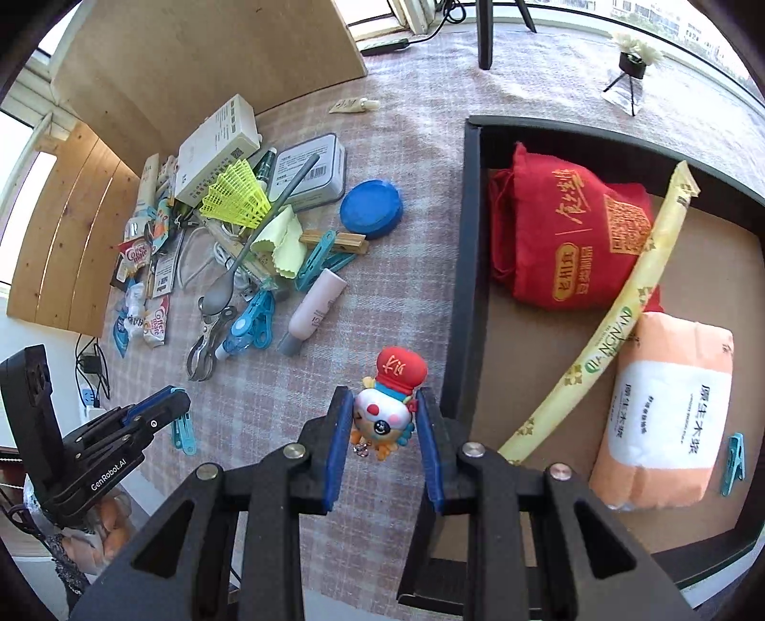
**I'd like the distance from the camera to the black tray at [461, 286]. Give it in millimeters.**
roughly 145 mm

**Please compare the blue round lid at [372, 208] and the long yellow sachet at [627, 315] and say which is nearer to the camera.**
the long yellow sachet

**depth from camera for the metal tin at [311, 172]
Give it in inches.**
roughly 8.8 in

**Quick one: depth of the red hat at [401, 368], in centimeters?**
roughly 12.4 cm

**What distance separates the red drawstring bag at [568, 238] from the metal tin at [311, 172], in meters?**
roughly 0.203 m

